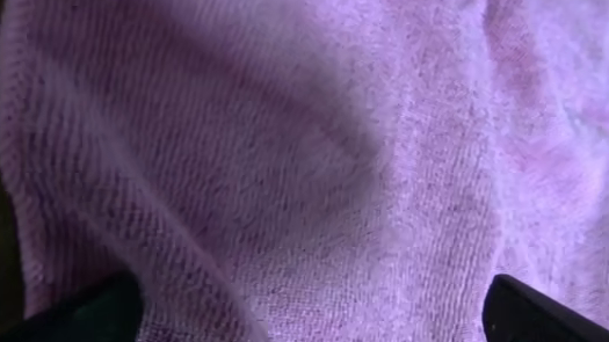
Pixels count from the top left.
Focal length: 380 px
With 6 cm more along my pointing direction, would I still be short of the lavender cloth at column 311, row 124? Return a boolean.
False
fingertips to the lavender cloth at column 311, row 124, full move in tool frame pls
Right 0.2 cm, up 2.9 cm, forward 4.3 cm
